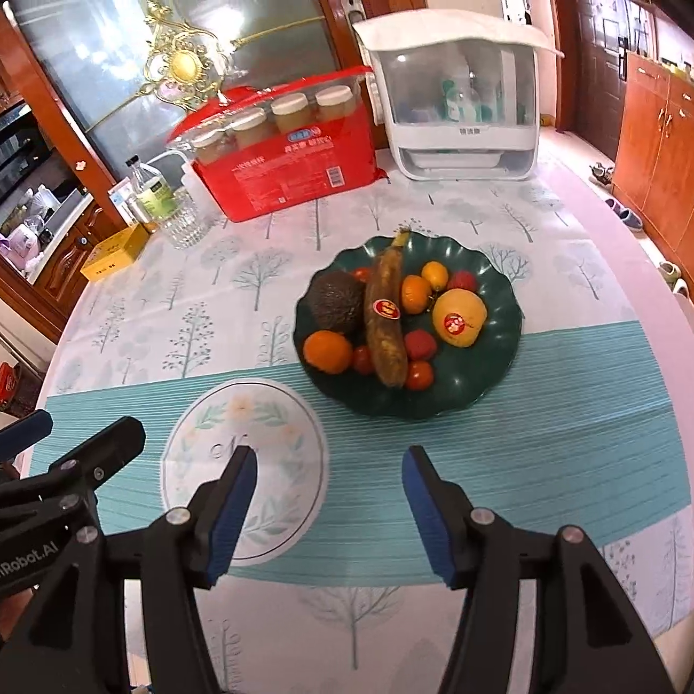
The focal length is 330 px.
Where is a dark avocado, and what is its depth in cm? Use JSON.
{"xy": [336, 301], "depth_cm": 31.9}
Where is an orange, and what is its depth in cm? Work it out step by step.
Pixel: (326, 350)
Opposite edges: (303, 346), (352, 358)
Size in pixels = √((352 - 303)² + (358 - 346)²) = 50 px
Physical size ≈ 4.7 cm
Depth = focal length × physical size / size in pixels = 330 × 4.7 / 50 = 31.0 cm
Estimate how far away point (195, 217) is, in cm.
54.4
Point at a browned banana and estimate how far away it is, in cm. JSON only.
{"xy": [384, 320], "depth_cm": 29.6}
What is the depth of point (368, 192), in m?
0.495
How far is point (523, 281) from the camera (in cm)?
33.4
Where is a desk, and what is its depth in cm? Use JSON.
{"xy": [594, 427], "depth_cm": 23.5}
